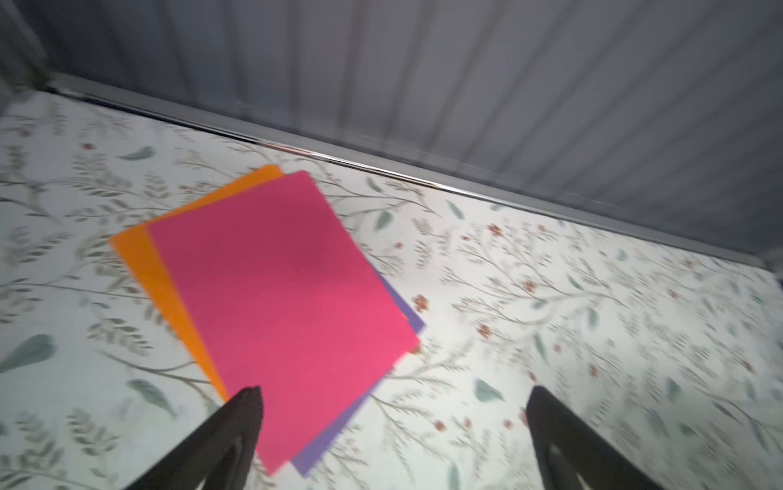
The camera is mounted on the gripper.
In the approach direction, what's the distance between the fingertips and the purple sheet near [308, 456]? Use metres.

0.054 m.

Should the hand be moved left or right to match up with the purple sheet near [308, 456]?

Left.

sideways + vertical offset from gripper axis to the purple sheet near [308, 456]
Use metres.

0.062 m to the left / 0.138 m down.

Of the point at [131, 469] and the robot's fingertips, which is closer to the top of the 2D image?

The robot's fingertips.

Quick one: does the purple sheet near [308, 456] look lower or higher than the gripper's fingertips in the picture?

Lower.

